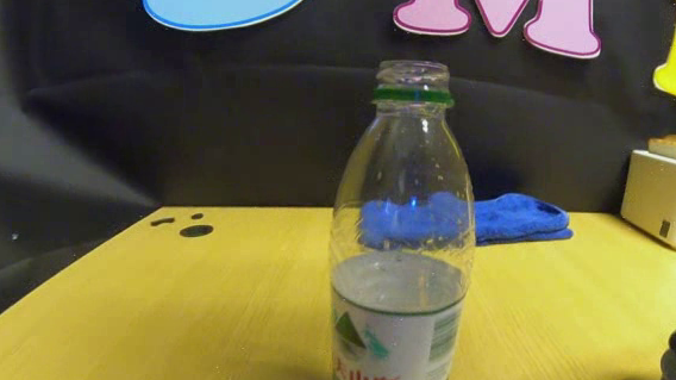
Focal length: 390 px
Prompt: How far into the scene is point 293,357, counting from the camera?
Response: The camera is 259mm from point 293,357.

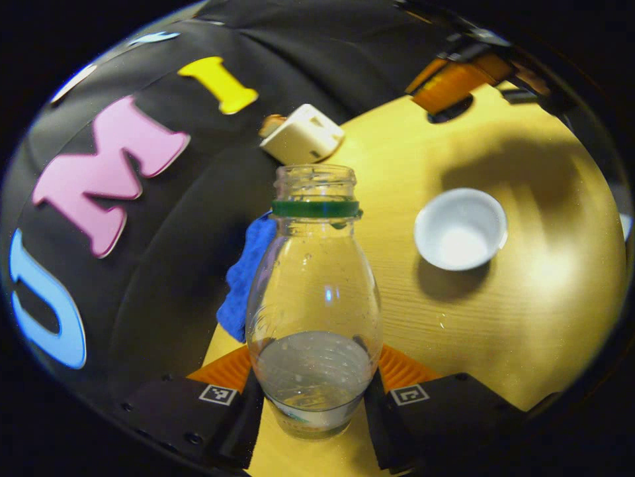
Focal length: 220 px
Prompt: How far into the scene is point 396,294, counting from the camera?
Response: The camera is 211mm from point 396,294.

